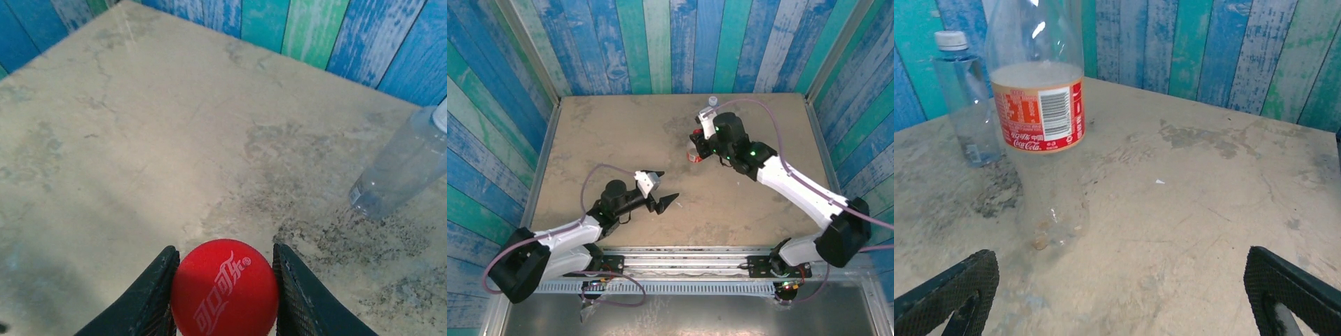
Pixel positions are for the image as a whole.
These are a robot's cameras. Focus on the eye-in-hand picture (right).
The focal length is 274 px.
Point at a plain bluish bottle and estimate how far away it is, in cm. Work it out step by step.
Pixel: (964, 105)
Edge pixels: (947, 31), (988, 163)
Size in the image = sqrt((988 - 947)**2 + (163 - 31)**2) = 138 px
Physical size ~ 18.2 cm
Depth = focal length * physical size / size in the image = 274 * 18.2 / 138 = 36.1 cm
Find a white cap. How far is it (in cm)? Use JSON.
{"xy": [950, 40], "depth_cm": 32.1}
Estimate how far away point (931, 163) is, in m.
0.42
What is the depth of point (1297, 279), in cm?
7.0
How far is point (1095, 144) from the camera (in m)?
0.48
